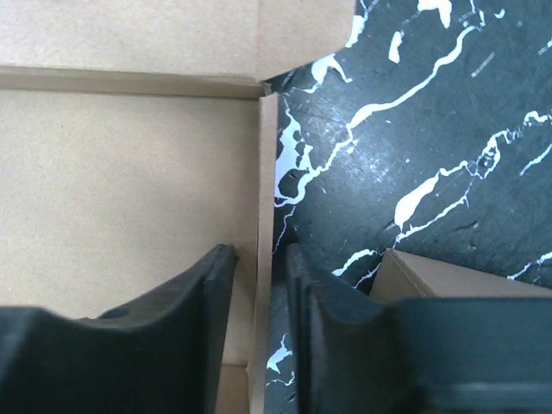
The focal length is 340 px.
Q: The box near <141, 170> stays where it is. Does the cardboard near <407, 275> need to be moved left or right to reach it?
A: Left
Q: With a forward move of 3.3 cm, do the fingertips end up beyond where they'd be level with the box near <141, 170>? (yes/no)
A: Yes
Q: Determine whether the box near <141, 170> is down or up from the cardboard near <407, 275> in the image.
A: Up
